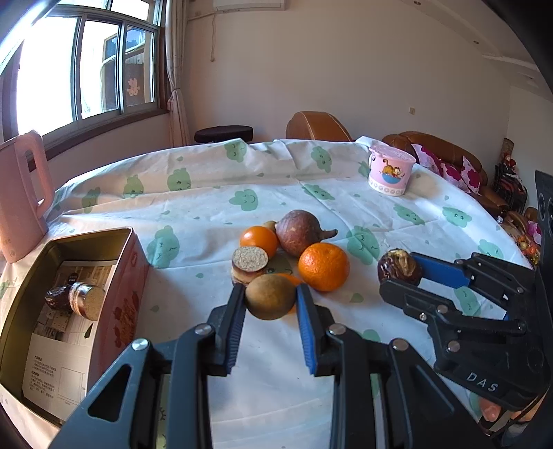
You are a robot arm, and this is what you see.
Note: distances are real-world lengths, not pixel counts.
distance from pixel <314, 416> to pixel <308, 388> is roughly 2cm
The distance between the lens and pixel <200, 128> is 220cm.
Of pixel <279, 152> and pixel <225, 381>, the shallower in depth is pixel <225, 381>.
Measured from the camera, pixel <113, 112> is 109cm away.
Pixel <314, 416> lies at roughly 10cm from the camera.
